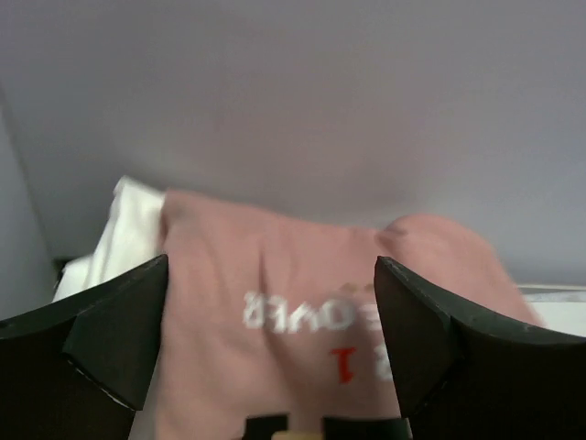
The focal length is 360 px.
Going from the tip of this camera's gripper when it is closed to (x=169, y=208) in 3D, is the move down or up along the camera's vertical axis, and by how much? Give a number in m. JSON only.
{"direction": "up", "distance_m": 0.025}

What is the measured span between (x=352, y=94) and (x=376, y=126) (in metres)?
0.03

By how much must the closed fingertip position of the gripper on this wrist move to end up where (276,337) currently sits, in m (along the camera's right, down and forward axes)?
(0.001, 0.032, 0.003)

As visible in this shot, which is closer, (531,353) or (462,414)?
(531,353)

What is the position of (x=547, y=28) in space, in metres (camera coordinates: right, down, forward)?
(0.130, -0.097, 0.177)

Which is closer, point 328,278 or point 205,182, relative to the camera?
point 328,278

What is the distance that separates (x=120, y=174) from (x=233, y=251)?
0.314 ft

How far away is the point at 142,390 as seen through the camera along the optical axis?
119mm

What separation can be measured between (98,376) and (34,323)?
2.3cm

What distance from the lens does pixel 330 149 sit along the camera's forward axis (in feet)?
0.74

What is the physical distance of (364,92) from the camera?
0.19 metres

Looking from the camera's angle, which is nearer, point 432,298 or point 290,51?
point 432,298

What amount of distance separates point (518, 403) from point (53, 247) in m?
0.29

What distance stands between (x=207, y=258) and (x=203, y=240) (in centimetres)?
1.1

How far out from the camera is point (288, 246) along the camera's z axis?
0.20m

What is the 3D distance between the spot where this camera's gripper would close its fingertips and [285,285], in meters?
0.03

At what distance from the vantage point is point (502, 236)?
34.0 cm

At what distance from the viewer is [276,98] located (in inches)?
7.52

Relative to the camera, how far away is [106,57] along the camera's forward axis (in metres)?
0.16

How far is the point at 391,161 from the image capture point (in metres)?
0.24

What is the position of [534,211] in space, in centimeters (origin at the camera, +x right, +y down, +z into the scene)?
(21.7, -1.1, 31.1)

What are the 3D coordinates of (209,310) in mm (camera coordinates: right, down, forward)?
(-32, 36, 150)

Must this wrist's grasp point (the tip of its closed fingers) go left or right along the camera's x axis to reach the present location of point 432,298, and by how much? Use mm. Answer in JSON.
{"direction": "right", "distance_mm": 45}

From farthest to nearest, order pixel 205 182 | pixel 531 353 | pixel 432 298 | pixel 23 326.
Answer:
pixel 205 182, pixel 432 298, pixel 23 326, pixel 531 353

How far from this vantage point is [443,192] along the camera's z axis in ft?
0.90

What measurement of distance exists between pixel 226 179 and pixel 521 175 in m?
0.22

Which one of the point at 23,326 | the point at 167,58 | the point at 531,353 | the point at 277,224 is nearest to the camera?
the point at 531,353
